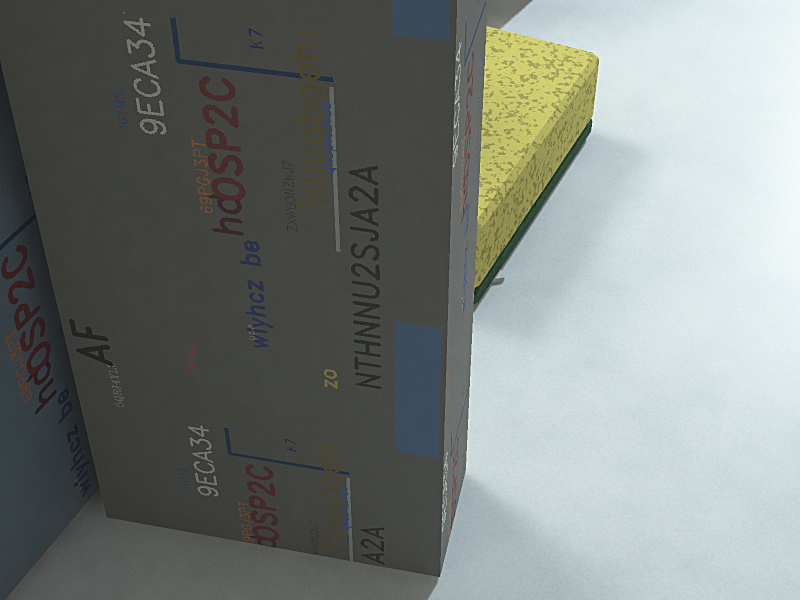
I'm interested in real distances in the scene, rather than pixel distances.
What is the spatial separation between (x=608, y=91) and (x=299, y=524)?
24.2 cm

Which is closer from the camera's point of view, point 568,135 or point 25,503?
point 25,503

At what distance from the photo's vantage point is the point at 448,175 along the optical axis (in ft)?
0.863

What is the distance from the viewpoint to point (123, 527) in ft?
1.191

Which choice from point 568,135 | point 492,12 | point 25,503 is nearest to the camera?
point 25,503

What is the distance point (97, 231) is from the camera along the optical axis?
29.4 centimetres

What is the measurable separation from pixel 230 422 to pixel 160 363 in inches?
0.90

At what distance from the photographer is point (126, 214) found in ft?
0.947

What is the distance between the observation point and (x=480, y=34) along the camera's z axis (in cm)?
27.4

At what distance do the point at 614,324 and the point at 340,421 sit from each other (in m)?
0.133

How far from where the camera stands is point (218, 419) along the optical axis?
1.073 feet

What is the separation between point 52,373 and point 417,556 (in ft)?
0.336

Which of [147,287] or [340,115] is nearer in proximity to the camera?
[340,115]

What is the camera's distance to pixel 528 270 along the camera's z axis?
44.0cm

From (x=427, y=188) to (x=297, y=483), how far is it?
0.102m

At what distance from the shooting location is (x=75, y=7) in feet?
0.840

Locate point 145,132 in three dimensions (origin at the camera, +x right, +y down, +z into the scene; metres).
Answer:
(-0.051, -0.034, 0.273)

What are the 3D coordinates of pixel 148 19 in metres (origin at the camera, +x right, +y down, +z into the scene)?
(-0.047, -0.053, 0.254)

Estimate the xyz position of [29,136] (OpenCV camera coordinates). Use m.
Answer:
(-0.077, -0.034, 0.280)

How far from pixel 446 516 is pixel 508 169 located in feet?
0.416

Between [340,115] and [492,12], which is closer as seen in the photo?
[340,115]

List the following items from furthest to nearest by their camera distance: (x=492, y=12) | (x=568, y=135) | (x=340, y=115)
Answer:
1. (x=492, y=12)
2. (x=568, y=135)
3. (x=340, y=115)

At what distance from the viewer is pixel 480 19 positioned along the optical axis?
0.889 ft
